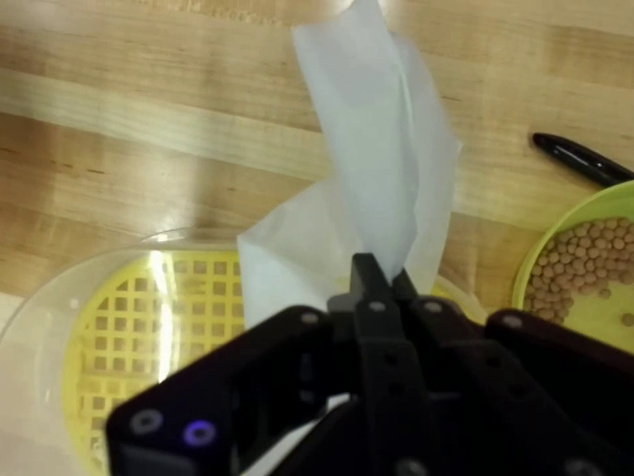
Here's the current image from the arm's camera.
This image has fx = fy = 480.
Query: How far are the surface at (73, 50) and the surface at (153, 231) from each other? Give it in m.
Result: The Euclidean distance from the surface at (73, 50) to the surface at (153, 231) measures 0.117 m.
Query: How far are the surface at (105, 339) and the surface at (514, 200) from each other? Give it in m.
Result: The Euclidean distance from the surface at (105, 339) to the surface at (514, 200) measures 0.230 m.
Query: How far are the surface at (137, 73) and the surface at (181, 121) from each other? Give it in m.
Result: The Euclidean distance from the surface at (137, 73) to the surface at (181, 121) measures 0.039 m.
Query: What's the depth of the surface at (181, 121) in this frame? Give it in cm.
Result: From where the picture was taken, the surface at (181, 121) is about 27.2 cm away.
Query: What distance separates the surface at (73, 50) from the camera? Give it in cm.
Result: The camera is separated from the surface at (73, 50) by 27.8 cm.
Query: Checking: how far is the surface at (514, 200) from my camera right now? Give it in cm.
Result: The estimated depth of the surface at (514, 200) from the camera is 25.6 cm.
